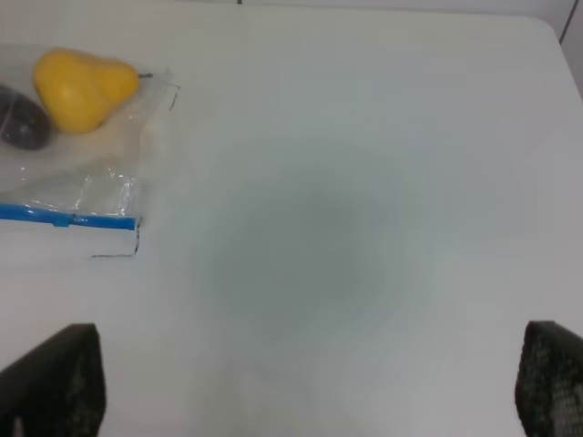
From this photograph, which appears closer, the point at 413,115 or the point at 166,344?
the point at 166,344

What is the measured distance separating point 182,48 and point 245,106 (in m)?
0.131

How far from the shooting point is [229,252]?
1.534ft

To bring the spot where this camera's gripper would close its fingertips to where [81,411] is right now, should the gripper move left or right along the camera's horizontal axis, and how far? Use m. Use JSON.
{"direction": "left", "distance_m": 0.046}

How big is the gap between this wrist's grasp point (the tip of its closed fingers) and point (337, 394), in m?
0.286

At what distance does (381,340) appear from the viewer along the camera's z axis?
1.363 feet

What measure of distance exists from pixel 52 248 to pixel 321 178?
0.794 feet

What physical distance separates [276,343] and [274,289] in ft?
0.155

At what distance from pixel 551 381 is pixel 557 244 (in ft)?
1.311

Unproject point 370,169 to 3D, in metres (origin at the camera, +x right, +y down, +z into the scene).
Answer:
(0.073, -0.047, 0.530)

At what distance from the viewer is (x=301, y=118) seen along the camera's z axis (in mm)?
578

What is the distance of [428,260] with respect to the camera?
462 millimetres

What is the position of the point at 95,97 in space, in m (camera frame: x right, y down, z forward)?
(-0.184, -0.113, 0.521)

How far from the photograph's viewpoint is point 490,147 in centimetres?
55.1

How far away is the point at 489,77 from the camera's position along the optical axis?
2.047 ft

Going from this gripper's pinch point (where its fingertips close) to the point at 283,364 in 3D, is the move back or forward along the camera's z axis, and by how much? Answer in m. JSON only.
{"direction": "forward", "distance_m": 0.283}

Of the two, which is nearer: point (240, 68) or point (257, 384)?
point (257, 384)

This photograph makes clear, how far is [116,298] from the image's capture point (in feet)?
1.438

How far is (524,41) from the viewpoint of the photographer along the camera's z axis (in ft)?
2.202

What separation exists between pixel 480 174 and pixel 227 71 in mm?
298

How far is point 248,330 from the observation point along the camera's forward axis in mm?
421

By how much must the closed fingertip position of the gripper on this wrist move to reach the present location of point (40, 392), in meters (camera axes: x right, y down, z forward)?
(-0.049, 0.002, -0.018)

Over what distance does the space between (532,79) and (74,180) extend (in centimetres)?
49.4

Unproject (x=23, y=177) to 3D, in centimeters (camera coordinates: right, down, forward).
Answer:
(-24.7, -3.8, 51.2)
